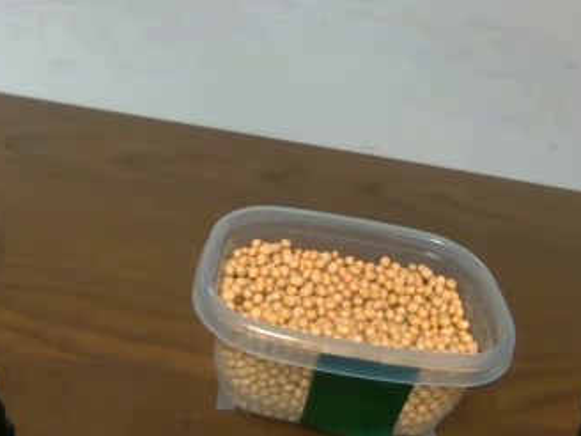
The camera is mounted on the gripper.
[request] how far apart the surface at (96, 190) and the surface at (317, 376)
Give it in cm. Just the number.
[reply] 28.3
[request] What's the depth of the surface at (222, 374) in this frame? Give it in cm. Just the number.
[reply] 29.1
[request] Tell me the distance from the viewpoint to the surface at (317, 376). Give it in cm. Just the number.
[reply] 26.6
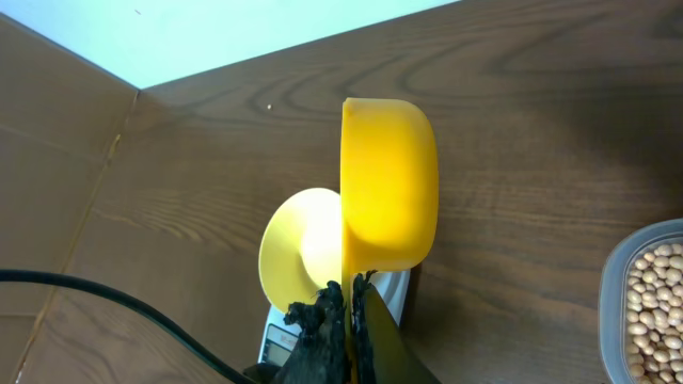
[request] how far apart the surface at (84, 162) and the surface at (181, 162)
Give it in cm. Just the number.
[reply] 36.4
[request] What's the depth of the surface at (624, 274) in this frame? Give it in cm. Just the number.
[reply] 19.5
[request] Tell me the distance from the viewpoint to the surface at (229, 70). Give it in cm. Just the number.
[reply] 68.0
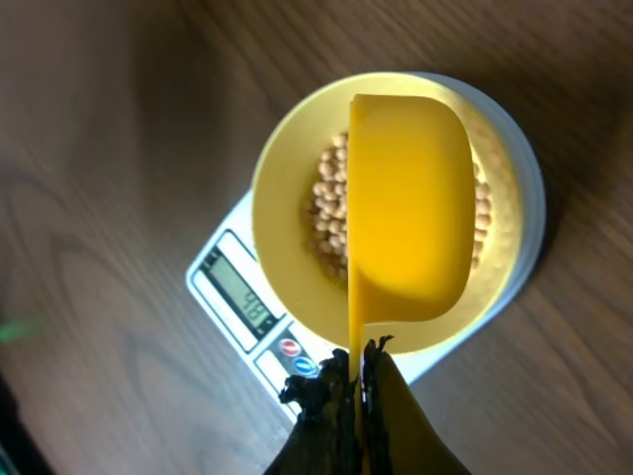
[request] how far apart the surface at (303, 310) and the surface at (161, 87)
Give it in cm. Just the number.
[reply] 22.0
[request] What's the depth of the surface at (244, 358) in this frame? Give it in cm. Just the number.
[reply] 29.2
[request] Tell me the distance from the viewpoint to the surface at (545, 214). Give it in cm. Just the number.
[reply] 20.7
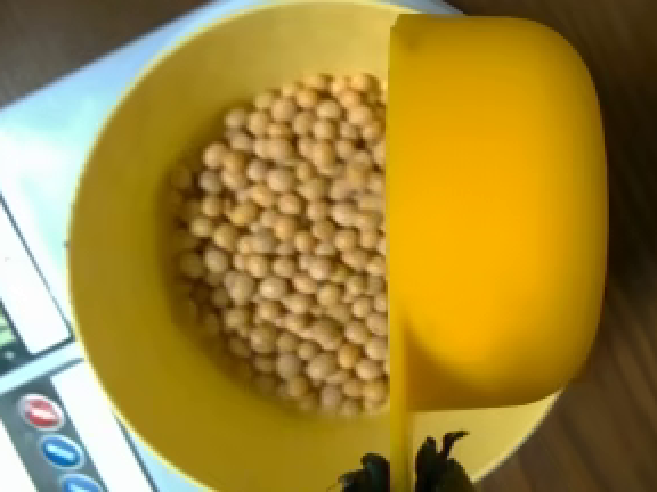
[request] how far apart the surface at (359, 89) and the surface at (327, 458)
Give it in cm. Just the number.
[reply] 9.6
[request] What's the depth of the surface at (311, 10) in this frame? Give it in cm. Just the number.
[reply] 16.3
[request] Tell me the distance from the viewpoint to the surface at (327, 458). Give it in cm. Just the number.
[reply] 19.2
